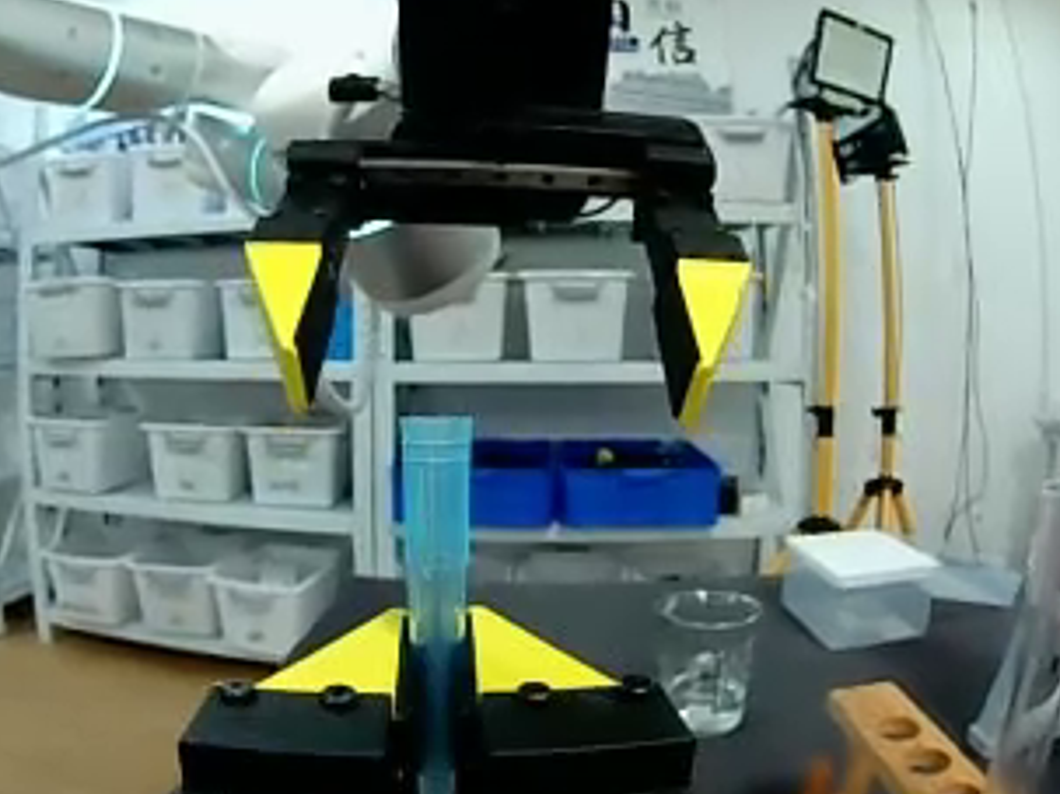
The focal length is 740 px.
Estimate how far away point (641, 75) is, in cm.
234.4
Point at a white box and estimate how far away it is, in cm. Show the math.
Location: (578, 309)
Edge pixels: (530, 316), (624, 316)
Size in the image = 624 - 530 = 94 px
True size: about 24.5 cm
Distance from the camera = focal length * true size / size in the image = 740 * 24.5 / 94 = 192.9 cm
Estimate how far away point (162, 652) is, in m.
2.139
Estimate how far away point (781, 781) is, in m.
0.333
